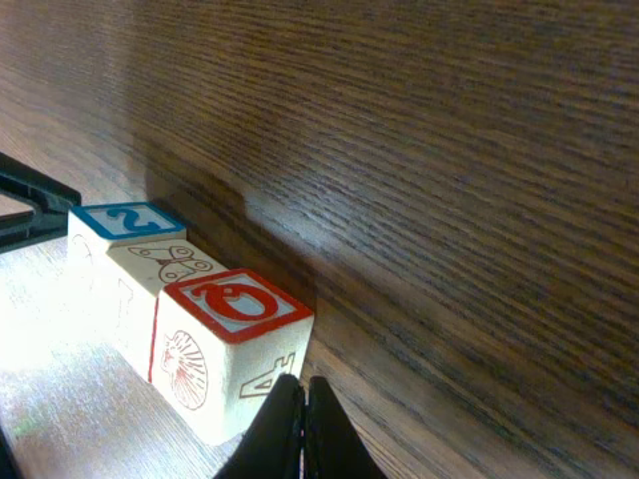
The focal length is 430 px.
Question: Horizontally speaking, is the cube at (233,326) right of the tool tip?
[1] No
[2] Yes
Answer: [1] No

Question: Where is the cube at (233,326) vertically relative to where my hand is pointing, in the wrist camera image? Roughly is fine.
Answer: up by 1cm

